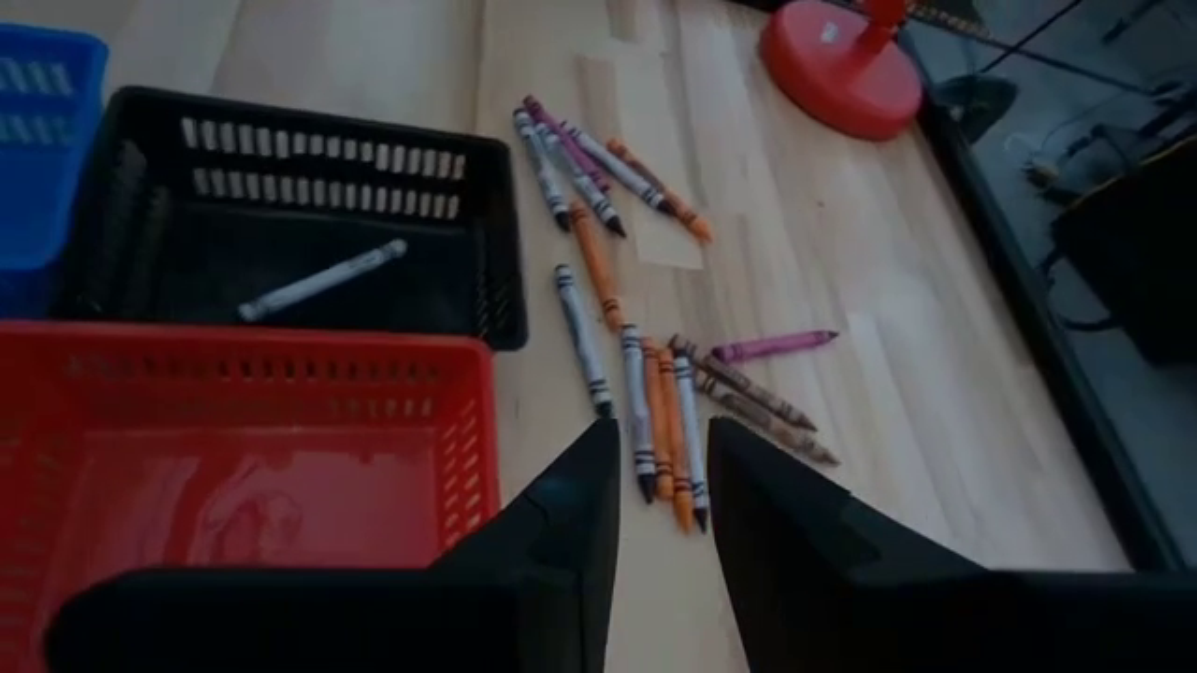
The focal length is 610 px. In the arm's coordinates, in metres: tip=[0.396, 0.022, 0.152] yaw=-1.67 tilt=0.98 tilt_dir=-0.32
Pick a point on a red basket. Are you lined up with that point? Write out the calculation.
Red basket: at (214, 447)
Going straight down, the gripper lands at: (502, 599)
Offset right in the image: about -0.114 m
Offset up in the image: about 0.045 m
Image right, in the arm's axes = (cos(yaw), sin(yaw)) = (cos(-1.67), sin(-1.67)) = (-0.099, -0.995)
Image up, in the arm's axes = (-sin(yaw), cos(yaw)) = (0.995, -0.099)
Move = offset right * image right + offset up * image up = -0.114 * (-0.099, -0.995) + 0.045 * (0.995, -0.099) = (0.056, 0.109) m
Goal = tip + move = (0.396, 0.022) + (0.056, 0.109) = (0.452, 0.131) m
Length of the move = sqrt(0.056^2 + 0.109^2) = 0.123 m
Lined up (within 0.02 m)? 0.123 >= 0.02, so no
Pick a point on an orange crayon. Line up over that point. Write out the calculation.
Orange crayon: at (580, 215)
Going straight down, the gripper lands at: (502, 599)
Offset right in the image: about 0.023 m
Offset up in the image: about 0.201 m
Image right, in the arm's axes = (cos(yaw), sin(yaw)) = (cos(-1.67), sin(-1.67)) = (-0.099, -0.995)
Image up, in the arm's axes = (-sin(yaw), cos(yaw)) = (0.995, -0.099)
Move = offset right * image right + offset up * image up = 0.023 * (-0.099, -0.995) + 0.201 * (0.995, -0.099) = (0.198, -0.043) m
Goal = tip + move = (0.396, 0.022) + (0.198, -0.043) = (0.594, -0.021) m
Length of the move = sqrt(0.198^2 + (-0.043)^2) = 0.203 m
Already lined up (within 0.02 m)? 0.203 >= 0.02, so no
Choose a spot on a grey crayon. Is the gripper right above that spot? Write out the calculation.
Grey crayon: at (567, 288)
Going straight down, the gripper lands at: (502, 599)
Offset right in the image: about 0.017 m
Offset up in the image: about 0.148 m
Image right, in the arm's axes = (cos(yaw), sin(yaw)) = (cos(-1.67), sin(-1.67)) = (-0.099, -0.995)
Image up, in the arm's axes = (-sin(yaw), cos(yaw)) = (0.995, -0.099)
Move = offset right * image right + offset up * image up = 0.017 * (-0.099, -0.995) + 0.148 * (0.995, -0.099) = (0.146, -0.032) m
Goal = tip + move = (0.396, 0.022) + (0.146, -0.032) = (0.542, -0.010) m
Length of the move = sqrt(0.146^2 + (-0.032)^2) = 0.149 m
Lined up (within 0.02 m)? 0.149 >= 0.02, so no
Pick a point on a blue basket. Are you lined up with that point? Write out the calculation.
Blue basket: at (51, 58)
Going straight down, the gripper lands at: (502, 599)
Offset right in the image: about -0.203 m
Offset up in the image: about 0.173 m
Image right, in the arm's axes = (cos(yaw), sin(yaw)) = (cos(-1.67), sin(-1.67)) = (-0.099, -0.995)
Image up, in the arm's axes = (-sin(yaw), cos(yaw)) = (0.995, -0.099)
Move = offset right * image right + offset up * image up = -0.203 * (-0.099, -0.995) + 0.173 * (0.995, -0.099) = (0.192, 0.185) m
Goal = tip + move = (0.396, 0.022) + (0.192, 0.185) = (0.588, 0.207) m
Length of the move = sqrt(0.192^2 + 0.185^2) = 0.267 m
Lined up (within 0.02 m)? 0.267 >= 0.02, so no
